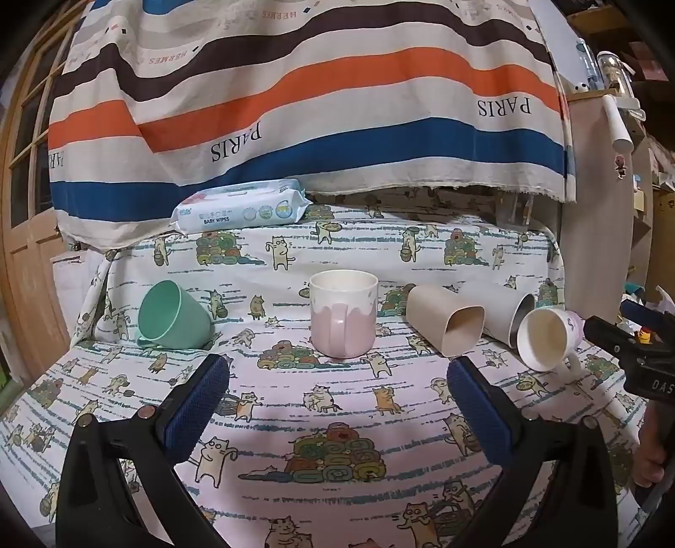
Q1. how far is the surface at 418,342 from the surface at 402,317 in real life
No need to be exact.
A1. about 8 centimeters

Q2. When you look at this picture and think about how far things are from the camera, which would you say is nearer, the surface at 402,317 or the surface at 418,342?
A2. the surface at 418,342

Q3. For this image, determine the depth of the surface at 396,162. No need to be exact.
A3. about 39 centimeters

